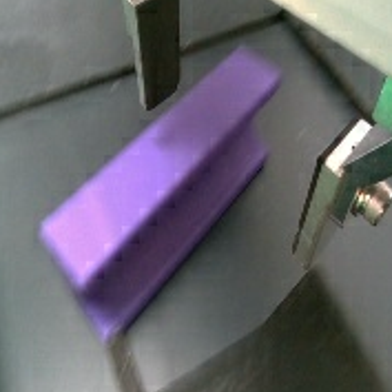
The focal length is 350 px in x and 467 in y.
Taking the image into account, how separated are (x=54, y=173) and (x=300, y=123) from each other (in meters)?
0.193

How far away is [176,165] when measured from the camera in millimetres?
182

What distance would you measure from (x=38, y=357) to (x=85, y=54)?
0.618 feet

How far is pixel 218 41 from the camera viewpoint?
33.3 cm

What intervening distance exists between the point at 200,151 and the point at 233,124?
25mm

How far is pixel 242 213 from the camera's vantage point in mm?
240

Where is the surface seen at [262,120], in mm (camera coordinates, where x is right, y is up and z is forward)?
(54, 46, 285)

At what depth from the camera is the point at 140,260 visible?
195 mm

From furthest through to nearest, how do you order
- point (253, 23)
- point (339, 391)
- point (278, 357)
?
point (253, 23), point (278, 357), point (339, 391)

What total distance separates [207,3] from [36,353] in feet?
0.844

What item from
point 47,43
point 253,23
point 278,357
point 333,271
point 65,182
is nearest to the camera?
point 278,357

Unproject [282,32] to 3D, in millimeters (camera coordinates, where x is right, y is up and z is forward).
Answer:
(84, 120, 344)

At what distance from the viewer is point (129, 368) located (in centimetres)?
12.2

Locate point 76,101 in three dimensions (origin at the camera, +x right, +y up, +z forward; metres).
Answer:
(-0.101, 0.060, 0.299)

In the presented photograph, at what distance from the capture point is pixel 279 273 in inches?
8.53

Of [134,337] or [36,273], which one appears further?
[36,273]

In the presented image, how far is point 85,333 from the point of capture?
19.9 cm

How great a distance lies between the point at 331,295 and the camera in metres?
0.169

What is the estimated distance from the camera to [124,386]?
120mm

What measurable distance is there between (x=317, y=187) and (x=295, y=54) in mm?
234

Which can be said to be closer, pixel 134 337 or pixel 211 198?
pixel 134 337

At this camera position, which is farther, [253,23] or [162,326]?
[253,23]
